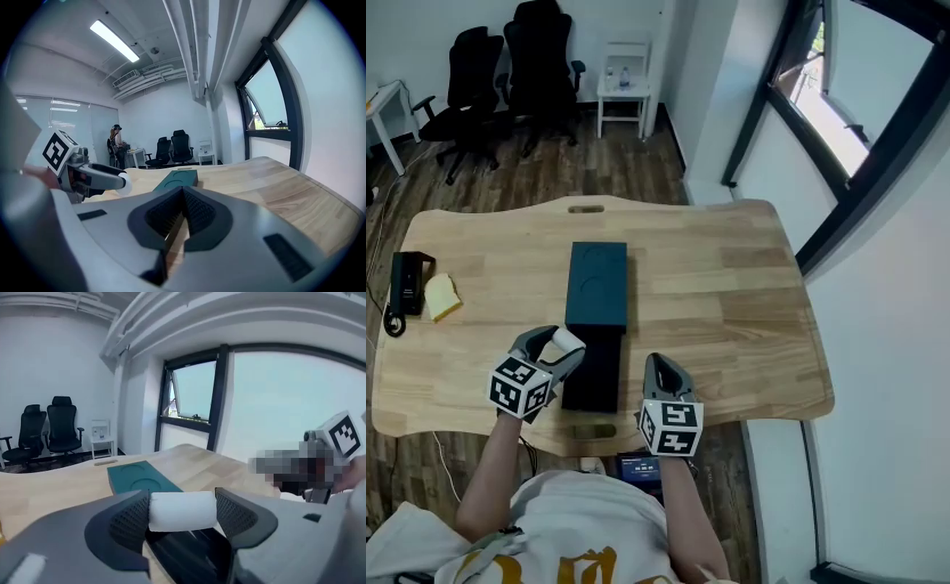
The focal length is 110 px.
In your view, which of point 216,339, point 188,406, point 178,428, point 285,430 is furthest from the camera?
point 188,406

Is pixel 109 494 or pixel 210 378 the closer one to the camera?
pixel 109 494

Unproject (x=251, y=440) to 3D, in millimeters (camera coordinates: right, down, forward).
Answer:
(671, 21, 961)

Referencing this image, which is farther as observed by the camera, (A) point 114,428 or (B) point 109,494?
(A) point 114,428

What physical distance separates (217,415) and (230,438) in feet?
0.928

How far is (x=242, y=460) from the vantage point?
103.2 cm

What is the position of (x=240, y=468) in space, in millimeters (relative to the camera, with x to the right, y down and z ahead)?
(344, 184, 600)

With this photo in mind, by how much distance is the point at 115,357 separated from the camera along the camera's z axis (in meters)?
1.638

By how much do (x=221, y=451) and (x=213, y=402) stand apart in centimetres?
53.9

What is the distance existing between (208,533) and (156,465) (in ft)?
1.292

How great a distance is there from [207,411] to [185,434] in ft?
1.439

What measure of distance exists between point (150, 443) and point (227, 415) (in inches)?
46.80

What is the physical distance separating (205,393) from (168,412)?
2.347 ft

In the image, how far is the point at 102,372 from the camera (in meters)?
1.674

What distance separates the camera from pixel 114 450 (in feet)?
6.080

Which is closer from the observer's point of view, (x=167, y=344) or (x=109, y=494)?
(x=109, y=494)

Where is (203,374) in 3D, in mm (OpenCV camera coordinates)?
(258, -822, 1276)

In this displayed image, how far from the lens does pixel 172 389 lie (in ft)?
5.517

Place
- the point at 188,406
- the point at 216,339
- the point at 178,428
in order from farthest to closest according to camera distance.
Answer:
the point at 188,406
the point at 178,428
the point at 216,339

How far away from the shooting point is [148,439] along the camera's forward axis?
1.637 m

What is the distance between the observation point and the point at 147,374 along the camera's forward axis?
134.4cm

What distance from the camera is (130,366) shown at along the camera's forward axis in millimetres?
1729

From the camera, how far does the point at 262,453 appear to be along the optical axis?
2.924 feet
